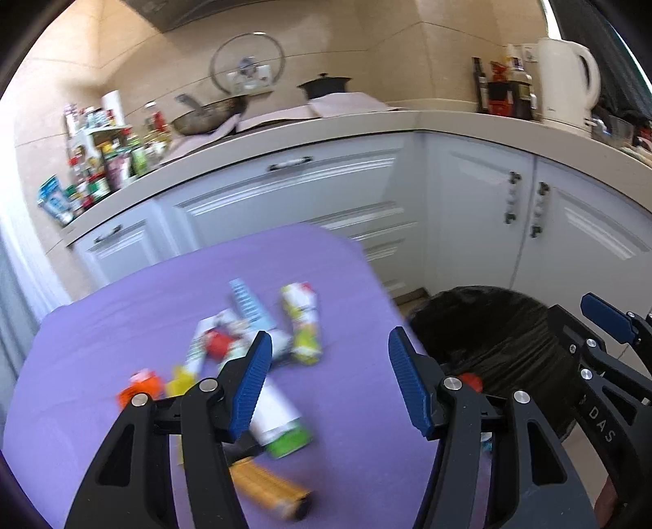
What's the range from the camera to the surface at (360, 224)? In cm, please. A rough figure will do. about 78 cm
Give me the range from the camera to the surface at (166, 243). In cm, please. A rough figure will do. about 62 cm
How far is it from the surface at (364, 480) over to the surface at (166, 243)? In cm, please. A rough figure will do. about 74 cm
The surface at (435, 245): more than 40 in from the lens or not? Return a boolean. false
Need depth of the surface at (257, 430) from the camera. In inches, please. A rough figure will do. about 5 in
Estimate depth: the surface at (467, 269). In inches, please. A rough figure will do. about 27 in
